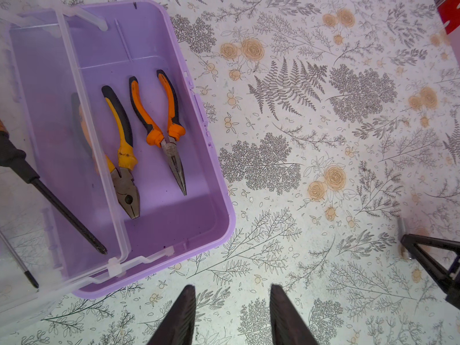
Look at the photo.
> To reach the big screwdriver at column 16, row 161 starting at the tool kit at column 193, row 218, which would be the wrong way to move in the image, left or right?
right
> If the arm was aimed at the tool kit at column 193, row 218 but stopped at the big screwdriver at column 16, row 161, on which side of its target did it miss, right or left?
left
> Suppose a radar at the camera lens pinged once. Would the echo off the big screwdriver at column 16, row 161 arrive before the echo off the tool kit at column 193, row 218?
yes
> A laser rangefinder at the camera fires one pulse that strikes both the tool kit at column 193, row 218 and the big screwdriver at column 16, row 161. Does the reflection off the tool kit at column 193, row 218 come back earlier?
no
